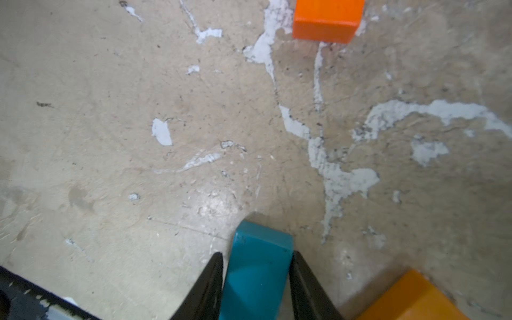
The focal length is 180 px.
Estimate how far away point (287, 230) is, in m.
0.099
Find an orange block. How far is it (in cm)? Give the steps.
Position in the image: (326, 20)
Opposite edges: (293, 18), (360, 21)
Size in the image = √((360 - 293)² + (21 - 18)²) = 67 px
True size ≈ 2.8 cm
Distance from the camera = focal length · true size / size in the image = 180 · 2.8 / 67 = 7.5 cm
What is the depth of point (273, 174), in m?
0.099
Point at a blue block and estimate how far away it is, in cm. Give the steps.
Position in the image: (262, 250)
Opposite edges: (227, 269), (285, 281)
Size in the image = √((285 - 227)² + (281 - 269)²) = 59 px
True size ≈ 2.9 cm
Distance from the camera = focal length · true size / size in the image = 180 · 2.9 / 59 = 8.8 cm
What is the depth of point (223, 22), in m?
0.101
